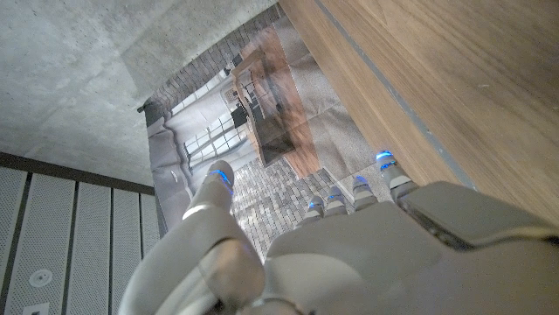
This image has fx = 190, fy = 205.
In this image, point (113, 303) is behind point (158, 109) by roughly 7 in.
The distance from the camera to point (451, 150) comes out to 8 in.
The distance from the camera to point (66, 183) is 47 in.
From the camera's viewpoint, the closer of point (245, 213) and point (176, 176) is point (245, 213).
By my estimate, point (132, 241) is 54 in from the camera.
Measured in 3D, the distance from point (245, 213) to point (132, 241) is 48 in.
